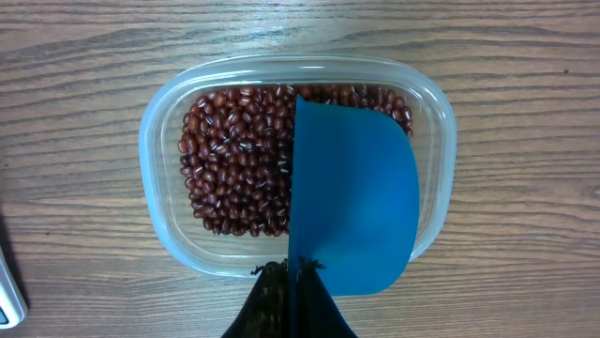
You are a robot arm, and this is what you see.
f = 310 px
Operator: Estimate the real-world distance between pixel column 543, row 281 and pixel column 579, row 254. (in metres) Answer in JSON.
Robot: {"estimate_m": 0.038}
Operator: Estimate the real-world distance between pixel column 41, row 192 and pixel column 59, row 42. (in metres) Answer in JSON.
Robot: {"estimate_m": 0.111}
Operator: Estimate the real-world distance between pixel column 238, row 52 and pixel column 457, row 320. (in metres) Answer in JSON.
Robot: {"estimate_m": 0.302}
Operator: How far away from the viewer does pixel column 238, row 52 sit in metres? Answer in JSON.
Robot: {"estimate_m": 0.204}
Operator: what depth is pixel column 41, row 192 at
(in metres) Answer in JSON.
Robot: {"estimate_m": 0.228}
